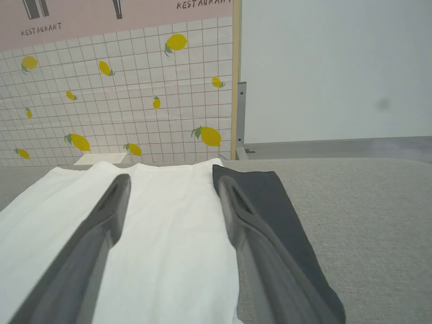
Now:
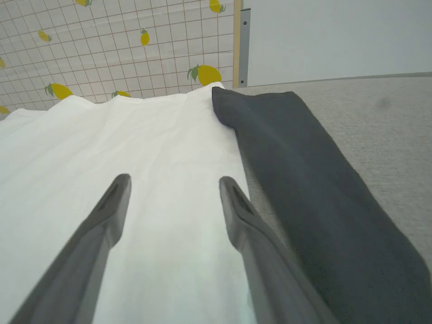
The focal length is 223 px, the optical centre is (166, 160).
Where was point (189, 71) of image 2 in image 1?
[193, 131]
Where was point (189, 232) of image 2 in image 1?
[196, 283]
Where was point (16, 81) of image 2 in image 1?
[39, 129]
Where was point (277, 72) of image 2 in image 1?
[270, 133]
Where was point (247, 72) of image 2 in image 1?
[244, 131]
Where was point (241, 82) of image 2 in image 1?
[239, 140]
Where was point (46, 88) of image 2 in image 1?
[65, 137]
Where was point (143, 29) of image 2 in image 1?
[155, 96]
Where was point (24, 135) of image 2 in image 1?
[66, 194]
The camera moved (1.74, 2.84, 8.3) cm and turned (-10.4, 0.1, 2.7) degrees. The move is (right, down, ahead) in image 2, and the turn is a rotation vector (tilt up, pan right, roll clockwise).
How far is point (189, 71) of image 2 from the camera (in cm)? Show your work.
Same point in image 1: (193, 131)
Lens distortion: small
With the camera's turn undone = (193, 131) rotated by (10.4, -0.1, -2.7) degrees = (191, 87)
Shift in y = 87 - 71 = 16 px
Pixels from centre = 87 - 160 = -73 px
Depth = (focal length * move down - pixels from centre * move ahead) / shift = (223 * 2.84 - (-73) * 8.3) / 16 = (633.32 - (-605.9)) / 16 = 1239.22 / 16 = 77.5 cm
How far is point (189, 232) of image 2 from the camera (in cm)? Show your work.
Same point in image 1: (196, 283)
Lens distortion: small
With the camera's turn undone = (196, 283) rotated by (10.4, -0.1, -2.7) degrees = (198, 233)
Shift in x = 198 - 189 = 9 px, too small to triangulate
Estimated depth ≈ 13.5 cm
